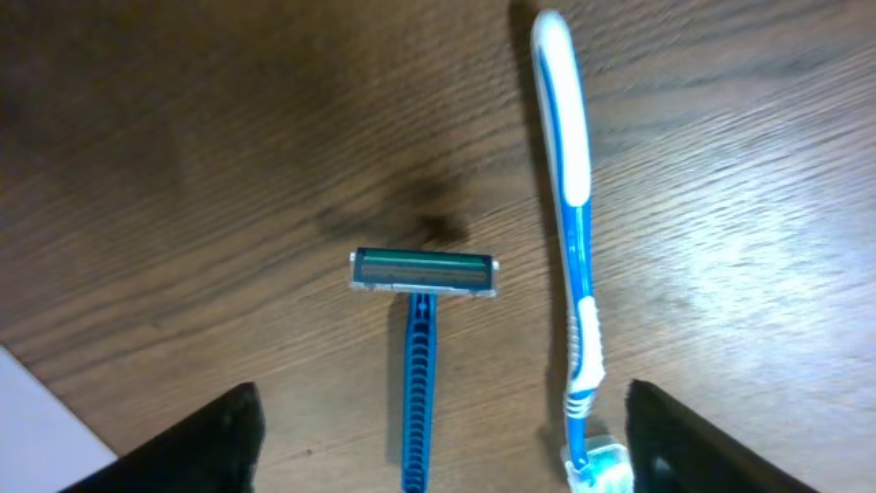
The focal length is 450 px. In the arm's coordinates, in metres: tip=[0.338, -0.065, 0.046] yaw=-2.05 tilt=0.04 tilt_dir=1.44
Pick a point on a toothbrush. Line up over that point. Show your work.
Toothbrush: at (557, 81)
Going straight down, the gripper lands at: (439, 304)
Gap right in the picture ~ 0.027 m
Gap up in the picture ~ 0.063 m
Picture right, in the arm's axes = (cos(yaw), sin(yaw)) = (cos(-2.05), sin(-2.05)) = (-0.461, -0.887)
Picture up, in the arm's axes = (-sin(yaw), cos(yaw)) = (0.887, -0.461)
Move = gap right * picture right + gap up * picture up = 0.027 * (-0.461, -0.887) + 0.063 * (0.887, -0.461) = (0.043, -0.053) m
Target = tip + move = (0.338, -0.065) + (0.043, -0.053) = (0.381, -0.118) m
Length of the move = sqrt(0.043**2 + (-0.053)**2) = 0.068 m
Lined up before moving (within 0.02 m)? 0.068 >= 0.02, so no
